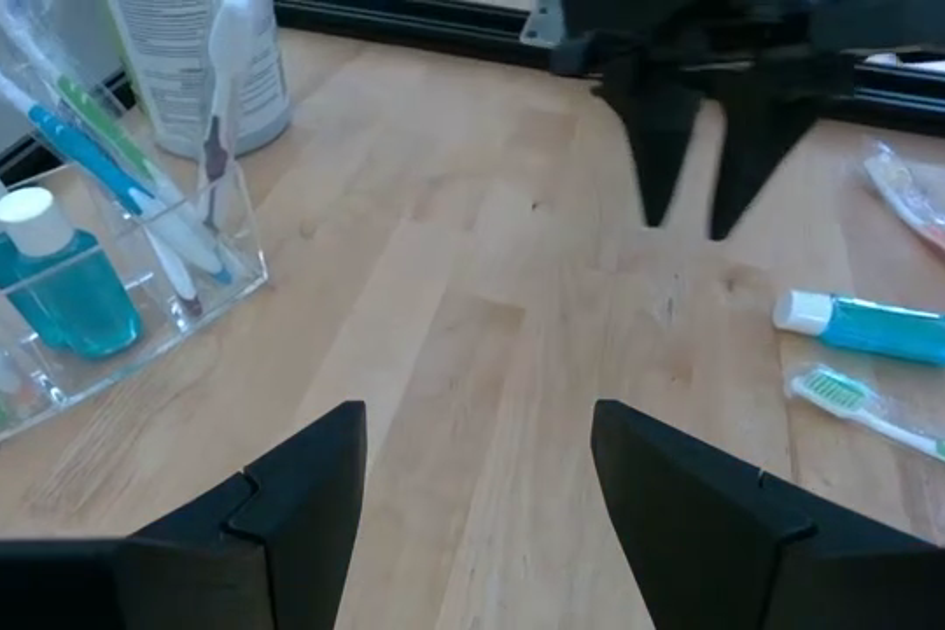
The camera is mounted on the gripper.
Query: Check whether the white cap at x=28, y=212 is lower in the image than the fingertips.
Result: No.
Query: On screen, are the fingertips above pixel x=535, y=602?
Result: Yes.
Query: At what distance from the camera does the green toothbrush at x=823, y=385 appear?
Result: 274 millimetres.
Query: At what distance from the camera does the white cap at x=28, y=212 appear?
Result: 226 millimetres.
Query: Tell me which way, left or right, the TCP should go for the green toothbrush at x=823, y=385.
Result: Right.
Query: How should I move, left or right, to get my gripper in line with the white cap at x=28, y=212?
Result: Left.
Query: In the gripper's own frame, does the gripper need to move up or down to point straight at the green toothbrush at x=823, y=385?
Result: Down.
